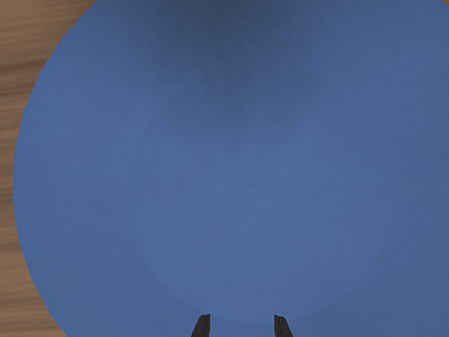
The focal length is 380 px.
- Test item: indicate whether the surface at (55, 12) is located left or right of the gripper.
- Left.
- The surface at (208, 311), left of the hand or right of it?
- Left.
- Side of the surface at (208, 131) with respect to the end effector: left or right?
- Left.
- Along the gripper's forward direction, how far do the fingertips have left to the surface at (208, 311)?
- 10.2 centimetres.
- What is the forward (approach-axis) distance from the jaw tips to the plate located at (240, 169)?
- 10.1 centimetres.
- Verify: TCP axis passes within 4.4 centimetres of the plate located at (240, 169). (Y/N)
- Y.
